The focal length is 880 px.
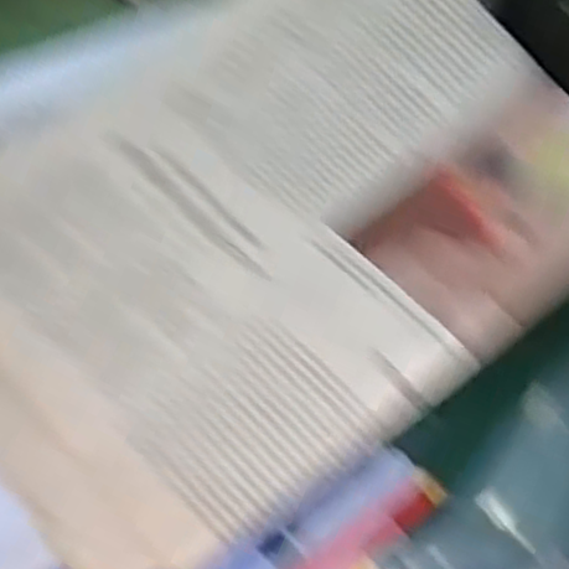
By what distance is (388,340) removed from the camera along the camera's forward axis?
33.3cm

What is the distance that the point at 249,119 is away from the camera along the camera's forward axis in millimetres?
395

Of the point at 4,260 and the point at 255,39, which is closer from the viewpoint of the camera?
the point at 4,260

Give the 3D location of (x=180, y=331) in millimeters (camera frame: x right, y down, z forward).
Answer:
(-40, 18, 339)

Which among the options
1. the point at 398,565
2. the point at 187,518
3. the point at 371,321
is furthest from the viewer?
the point at 398,565

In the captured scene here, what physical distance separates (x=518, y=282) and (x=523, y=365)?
0.107 m

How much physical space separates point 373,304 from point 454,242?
0.049 metres

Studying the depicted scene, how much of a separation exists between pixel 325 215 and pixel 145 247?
2.90 inches

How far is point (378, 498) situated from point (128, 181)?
0.180m

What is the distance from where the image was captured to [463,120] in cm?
39.0

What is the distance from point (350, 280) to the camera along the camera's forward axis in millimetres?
350

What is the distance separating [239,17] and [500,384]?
21.5 centimetres

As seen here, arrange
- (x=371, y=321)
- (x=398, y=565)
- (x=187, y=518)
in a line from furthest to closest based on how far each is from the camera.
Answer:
(x=398, y=565) > (x=371, y=321) > (x=187, y=518)

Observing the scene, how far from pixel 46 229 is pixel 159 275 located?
0.162ft

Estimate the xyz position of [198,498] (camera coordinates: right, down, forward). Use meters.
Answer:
(-0.030, 0.074, 0.297)

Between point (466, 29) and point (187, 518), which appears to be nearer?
point (187, 518)

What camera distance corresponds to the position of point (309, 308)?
0.344 meters

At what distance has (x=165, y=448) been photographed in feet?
1.016

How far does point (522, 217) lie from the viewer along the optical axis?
37.3cm

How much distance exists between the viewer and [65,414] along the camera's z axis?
0.315 meters

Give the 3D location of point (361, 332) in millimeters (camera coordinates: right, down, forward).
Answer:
(29, 19, 335)

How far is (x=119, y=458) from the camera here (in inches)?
12.07

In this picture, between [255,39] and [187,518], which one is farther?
[255,39]
